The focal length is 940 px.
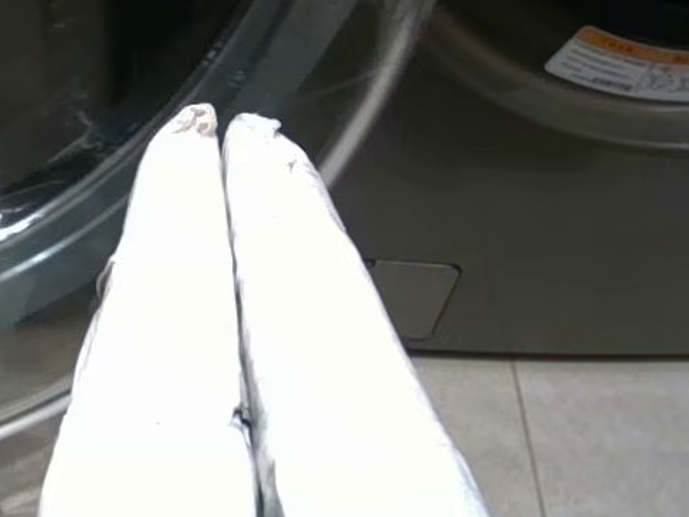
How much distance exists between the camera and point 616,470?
34.31 inches

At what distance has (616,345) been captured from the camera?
2.985 ft

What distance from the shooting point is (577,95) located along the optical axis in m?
0.669

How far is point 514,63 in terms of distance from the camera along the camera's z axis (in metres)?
0.647

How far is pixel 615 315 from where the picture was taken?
867 mm

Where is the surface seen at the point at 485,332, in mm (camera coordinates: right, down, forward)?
(116, 64, 867)

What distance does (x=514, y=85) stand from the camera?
64.5cm

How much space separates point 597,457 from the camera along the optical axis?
0.876 metres

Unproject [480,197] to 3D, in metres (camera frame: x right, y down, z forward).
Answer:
(0.093, -0.045, 0.715)

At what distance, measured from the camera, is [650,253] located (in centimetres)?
79.4

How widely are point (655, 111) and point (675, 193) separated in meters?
0.074

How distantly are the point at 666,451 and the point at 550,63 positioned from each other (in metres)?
0.401

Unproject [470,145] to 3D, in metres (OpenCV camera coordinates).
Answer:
(0.081, -0.077, 0.667)

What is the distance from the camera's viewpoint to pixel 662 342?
0.914 meters

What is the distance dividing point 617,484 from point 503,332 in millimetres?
154
